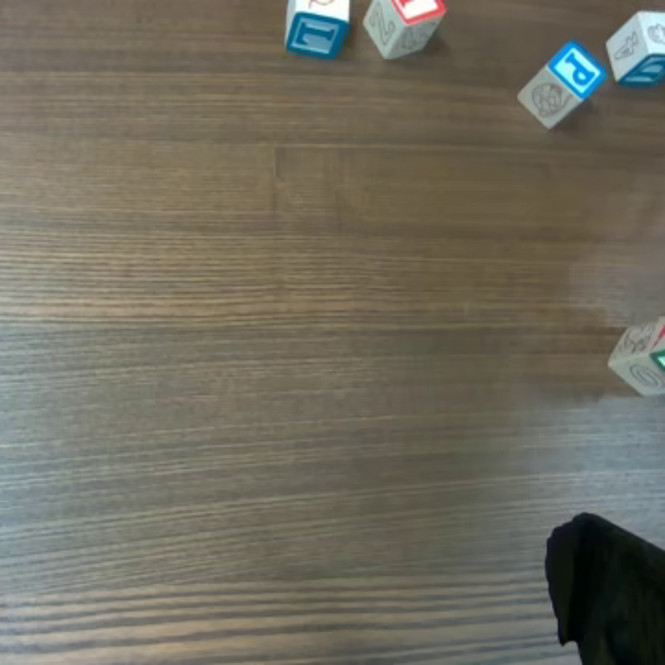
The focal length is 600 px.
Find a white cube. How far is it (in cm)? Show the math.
Location: (407, 28)
Opposite edges: (366, 29), (435, 29)
Apparent size = 435 − 366 = 69 px
Actual size ≈ 4.0 cm
Distance from the camera = focal length × actual size / apparent size = 600 × 4.0 / 69 = 34.8 cm
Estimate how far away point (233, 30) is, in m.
0.341
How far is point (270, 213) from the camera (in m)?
0.318
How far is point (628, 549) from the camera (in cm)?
8.0
